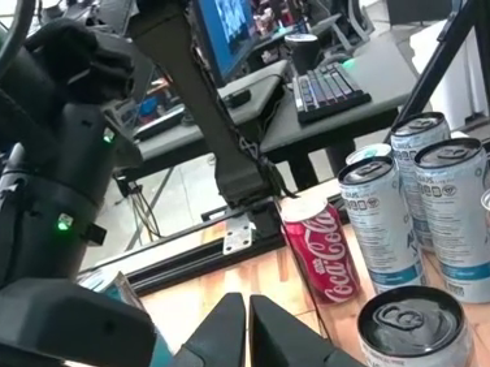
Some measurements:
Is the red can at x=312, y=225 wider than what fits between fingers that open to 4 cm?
yes

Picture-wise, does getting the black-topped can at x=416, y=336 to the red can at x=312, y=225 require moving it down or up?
up

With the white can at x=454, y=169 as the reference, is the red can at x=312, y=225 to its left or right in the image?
left

